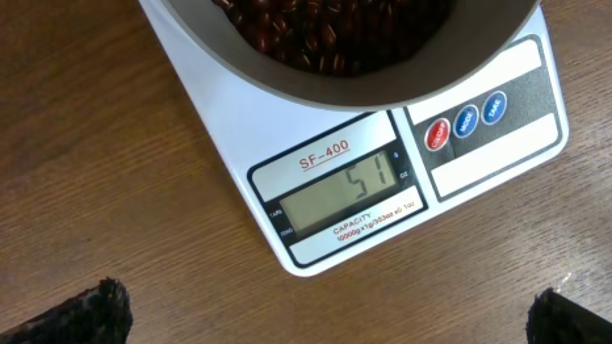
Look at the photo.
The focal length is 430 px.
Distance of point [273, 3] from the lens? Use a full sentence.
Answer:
Along the camera's viewing axis, point [273, 3] is 0.148 metres out.
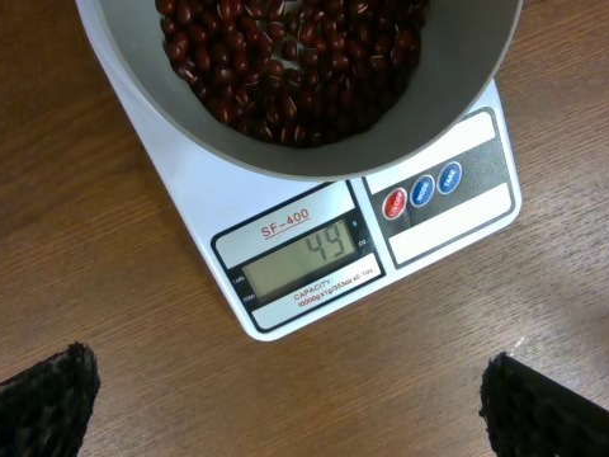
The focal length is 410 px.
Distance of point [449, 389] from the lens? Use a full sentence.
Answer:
Along the camera's viewing axis, point [449, 389] is 0.241 metres out.
